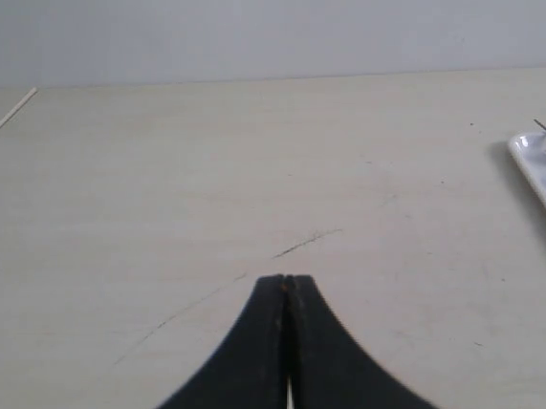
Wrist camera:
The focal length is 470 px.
Prompt: What's the distance to the spot at (14, 133) from the camera position?
Response: 56.8 cm

Prompt: Check which of the spot at (358, 399) and the spot at (228, 263) is farther from the camera.
Response: the spot at (228, 263)

Prompt: Estimate how far from the lens the spot at (504, 32) is.
Response: 60.7 cm

